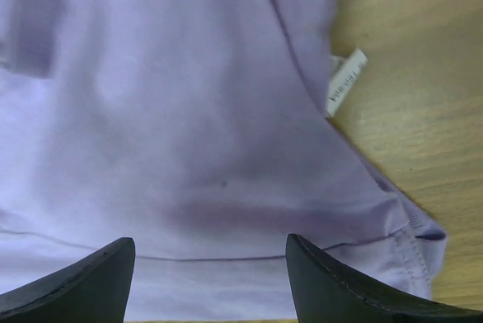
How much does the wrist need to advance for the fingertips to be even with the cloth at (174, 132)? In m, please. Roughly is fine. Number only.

0.04

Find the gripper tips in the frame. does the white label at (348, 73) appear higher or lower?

higher

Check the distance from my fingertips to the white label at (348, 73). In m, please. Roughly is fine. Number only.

0.09

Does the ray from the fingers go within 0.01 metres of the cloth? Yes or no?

no

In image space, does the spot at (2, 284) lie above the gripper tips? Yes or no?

no

